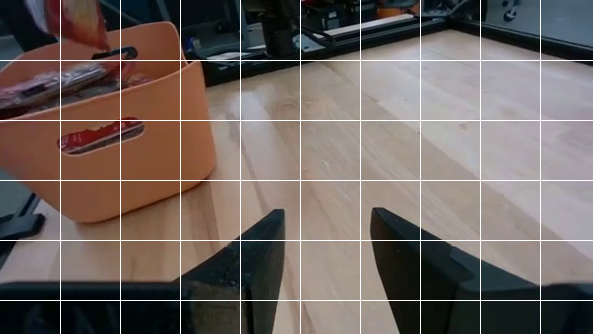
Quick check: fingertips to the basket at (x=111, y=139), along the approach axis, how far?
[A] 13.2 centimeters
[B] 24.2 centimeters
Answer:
[A] 13.2 centimeters
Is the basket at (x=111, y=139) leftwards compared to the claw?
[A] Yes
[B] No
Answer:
[A] Yes
